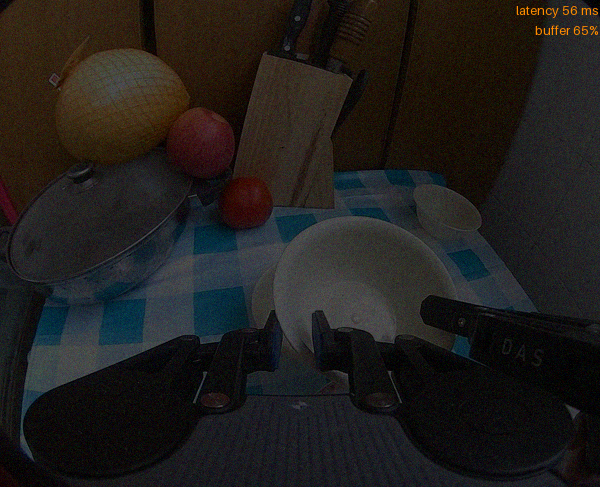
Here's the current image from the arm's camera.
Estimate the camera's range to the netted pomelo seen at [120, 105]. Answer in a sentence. The netted pomelo seen at [120, 105] is at a depth of 0.207 metres.
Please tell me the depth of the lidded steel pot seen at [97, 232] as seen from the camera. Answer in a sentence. The lidded steel pot seen at [97, 232] sits 0.231 metres from the camera.
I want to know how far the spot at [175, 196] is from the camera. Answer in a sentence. In camera coordinates, the spot at [175, 196] has a depth of 0.281 metres.
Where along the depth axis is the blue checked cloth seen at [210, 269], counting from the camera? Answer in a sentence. The blue checked cloth seen at [210, 269] appears at a camera distance of 0.312 metres.
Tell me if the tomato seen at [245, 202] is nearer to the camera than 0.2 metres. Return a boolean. False
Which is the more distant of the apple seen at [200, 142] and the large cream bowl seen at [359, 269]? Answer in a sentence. In terms of distance to the camera, between the apple seen at [200, 142] and the large cream bowl seen at [359, 269] the larger belongs to the apple.
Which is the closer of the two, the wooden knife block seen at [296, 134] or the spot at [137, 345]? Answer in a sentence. Out of the wooden knife block seen at [296, 134] and the spot at [137, 345], closest to the camera is the spot at [137, 345].
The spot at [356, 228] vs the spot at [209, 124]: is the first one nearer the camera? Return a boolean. True
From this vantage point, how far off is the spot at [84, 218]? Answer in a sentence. Measured from the camera, the spot at [84, 218] is 0.225 metres away.
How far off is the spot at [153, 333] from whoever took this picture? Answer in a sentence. The spot at [153, 333] sits 0.247 metres from the camera.
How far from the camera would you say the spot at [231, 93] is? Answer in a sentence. Along the camera's viewing axis, the spot at [231, 93] is 0.345 metres out.
